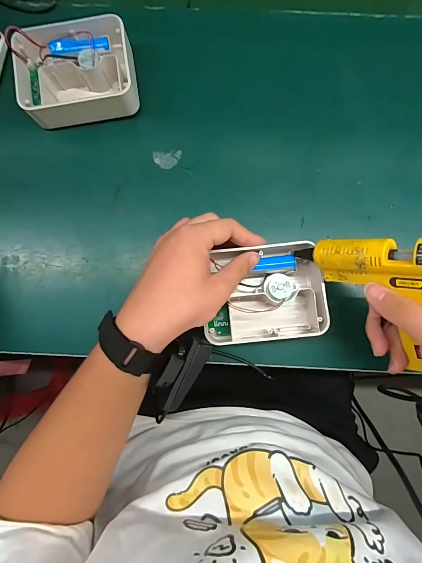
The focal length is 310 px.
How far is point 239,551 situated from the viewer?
0.797 ft

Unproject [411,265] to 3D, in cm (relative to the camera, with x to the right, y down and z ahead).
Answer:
(15.5, -1.3, 23.4)

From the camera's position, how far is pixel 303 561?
0.793 ft

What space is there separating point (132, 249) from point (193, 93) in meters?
0.207

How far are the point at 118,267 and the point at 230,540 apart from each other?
283mm

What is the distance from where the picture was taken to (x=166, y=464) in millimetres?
383

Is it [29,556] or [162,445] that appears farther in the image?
[162,445]

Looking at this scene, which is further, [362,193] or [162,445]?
[162,445]

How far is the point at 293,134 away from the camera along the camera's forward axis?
0.373 m

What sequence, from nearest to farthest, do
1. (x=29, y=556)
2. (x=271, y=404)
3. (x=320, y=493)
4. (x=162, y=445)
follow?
(x=29, y=556) < (x=320, y=493) < (x=162, y=445) < (x=271, y=404)

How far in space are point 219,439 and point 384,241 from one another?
302mm

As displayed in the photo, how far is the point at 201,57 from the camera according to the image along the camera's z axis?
0.380m

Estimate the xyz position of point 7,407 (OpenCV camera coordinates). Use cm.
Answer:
(-42.6, 26.4, 65.3)

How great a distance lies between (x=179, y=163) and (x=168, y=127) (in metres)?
0.047

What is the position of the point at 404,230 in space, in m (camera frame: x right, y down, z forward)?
(0.229, -0.061, 0.360)

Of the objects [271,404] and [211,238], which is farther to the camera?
[271,404]

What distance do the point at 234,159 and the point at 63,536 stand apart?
0.420 metres

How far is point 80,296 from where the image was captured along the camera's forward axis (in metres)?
0.364

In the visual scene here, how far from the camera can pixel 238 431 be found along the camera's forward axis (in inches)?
15.42

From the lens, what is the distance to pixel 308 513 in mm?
320

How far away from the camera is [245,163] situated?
14.87 inches

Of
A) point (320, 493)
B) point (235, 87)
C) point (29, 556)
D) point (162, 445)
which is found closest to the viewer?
point (29, 556)
